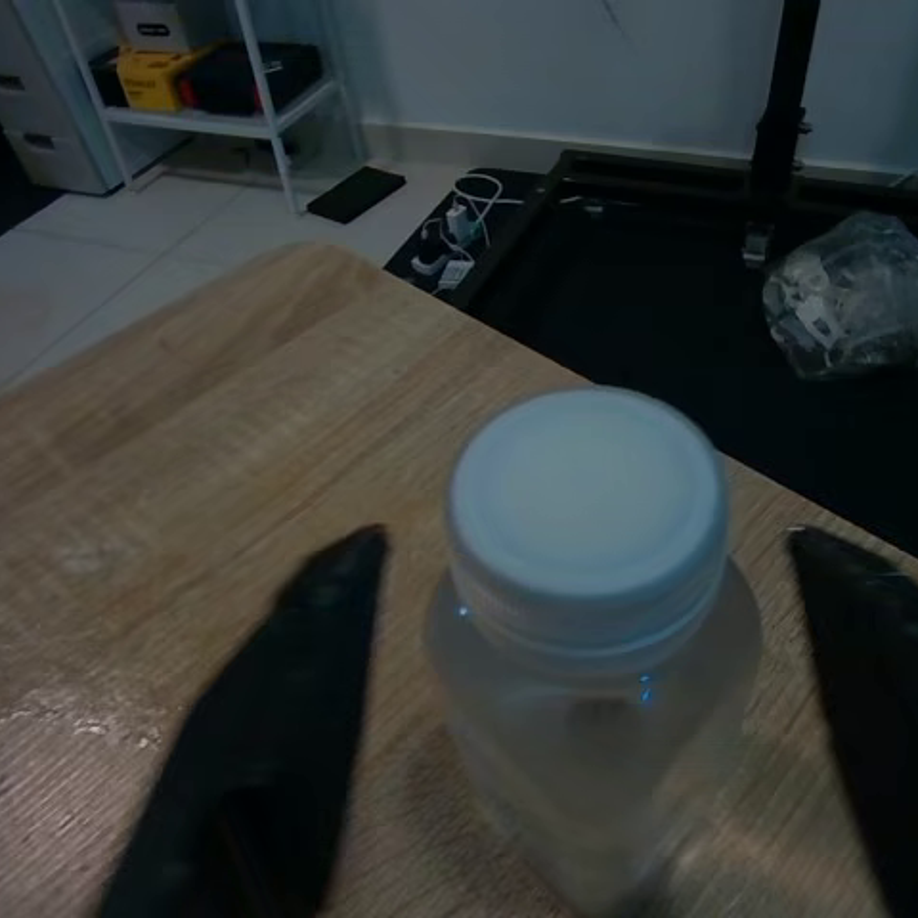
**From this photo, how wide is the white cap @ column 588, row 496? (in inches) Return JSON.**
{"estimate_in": 1.3}

